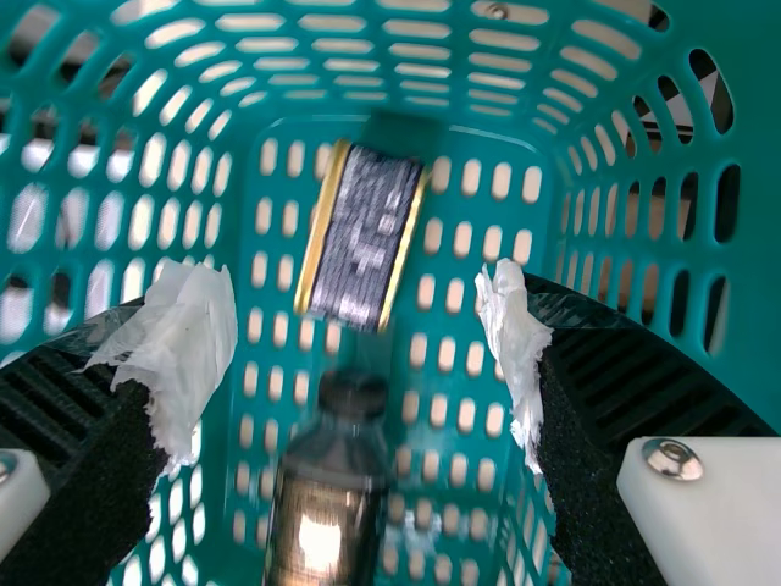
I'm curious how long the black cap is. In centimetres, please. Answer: 3.8 cm.
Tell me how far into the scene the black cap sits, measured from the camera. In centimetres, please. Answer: Depth: 26.0 cm.
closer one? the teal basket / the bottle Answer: The teal basket is nearer the lens.
